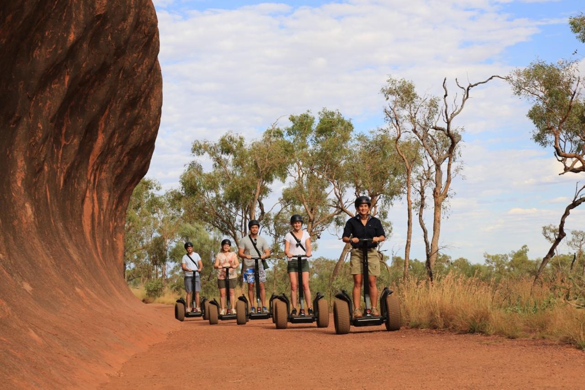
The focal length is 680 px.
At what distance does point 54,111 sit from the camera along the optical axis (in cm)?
962

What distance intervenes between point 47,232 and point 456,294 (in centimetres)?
676

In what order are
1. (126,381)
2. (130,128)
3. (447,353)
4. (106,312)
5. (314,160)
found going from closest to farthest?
(126,381)
(447,353)
(106,312)
(130,128)
(314,160)

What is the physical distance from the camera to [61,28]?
29.7 feet

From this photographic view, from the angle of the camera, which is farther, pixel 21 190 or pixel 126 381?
pixel 21 190

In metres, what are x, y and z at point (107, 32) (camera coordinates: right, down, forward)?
(-3.01, -2.64, 10.99)

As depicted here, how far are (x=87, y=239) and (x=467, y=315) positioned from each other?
21.7ft

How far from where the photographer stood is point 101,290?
36.0ft

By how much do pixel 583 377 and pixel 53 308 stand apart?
574cm

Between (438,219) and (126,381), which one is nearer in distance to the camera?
(126,381)

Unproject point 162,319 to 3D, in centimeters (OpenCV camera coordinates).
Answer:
(-271, 260, 1409)

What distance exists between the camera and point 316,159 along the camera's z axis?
131 ft

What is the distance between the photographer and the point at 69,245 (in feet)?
33.8

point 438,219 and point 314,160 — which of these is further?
point 314,160

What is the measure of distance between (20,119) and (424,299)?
24.8 ft

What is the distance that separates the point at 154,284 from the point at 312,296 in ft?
39.9

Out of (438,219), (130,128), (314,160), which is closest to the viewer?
(130,128)

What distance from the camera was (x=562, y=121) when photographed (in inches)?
1035

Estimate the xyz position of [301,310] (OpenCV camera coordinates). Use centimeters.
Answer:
(17, 212, 1239)

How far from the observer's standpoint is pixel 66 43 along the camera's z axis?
9.24 m

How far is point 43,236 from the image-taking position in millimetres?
9109

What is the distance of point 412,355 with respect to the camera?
312 inches

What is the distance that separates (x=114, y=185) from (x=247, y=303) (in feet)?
12.9
